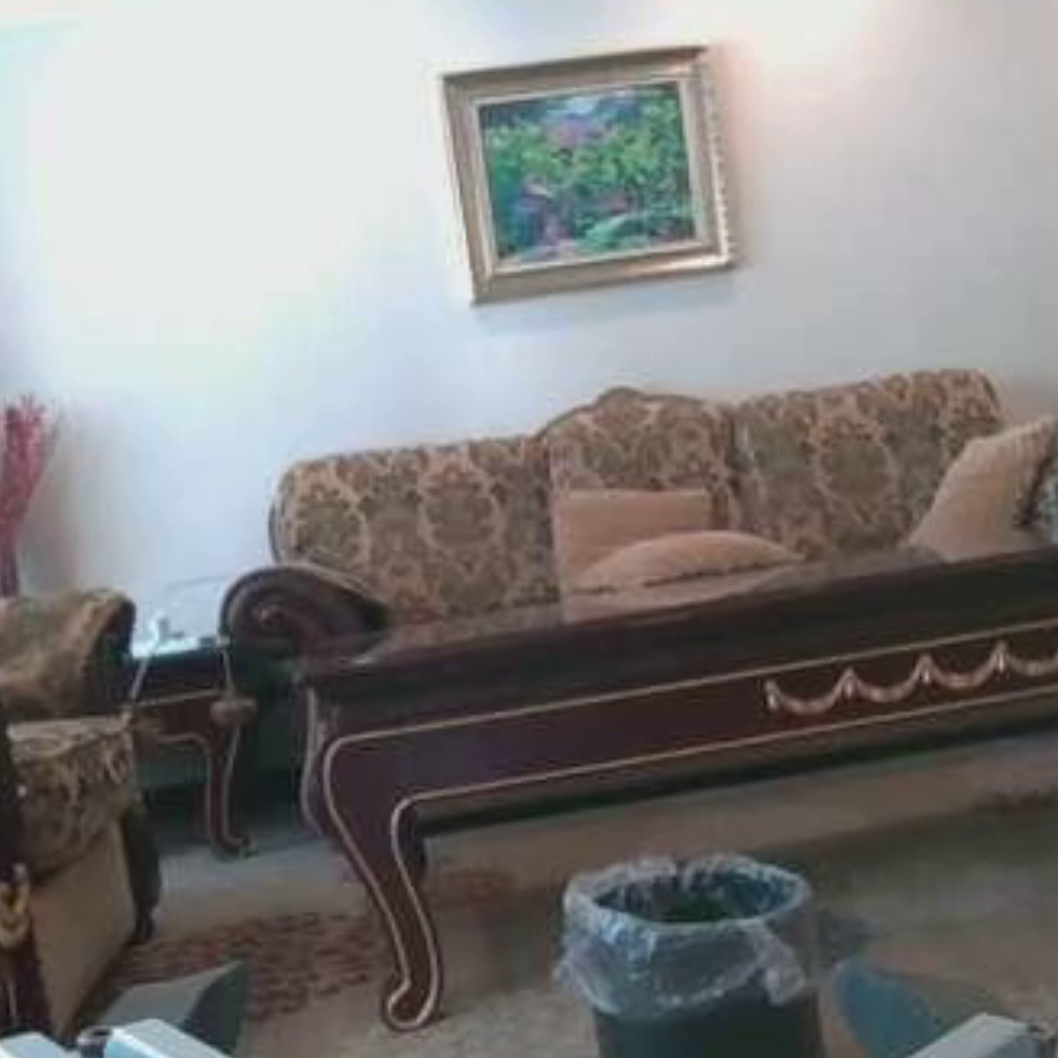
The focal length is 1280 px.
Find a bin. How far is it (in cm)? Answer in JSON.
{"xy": [690, 972], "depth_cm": 110.8}
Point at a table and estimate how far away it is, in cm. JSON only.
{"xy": [891, 655], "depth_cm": 173.2}
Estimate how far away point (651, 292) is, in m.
3.766
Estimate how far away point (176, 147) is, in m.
3.624
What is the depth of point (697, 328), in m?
3.784
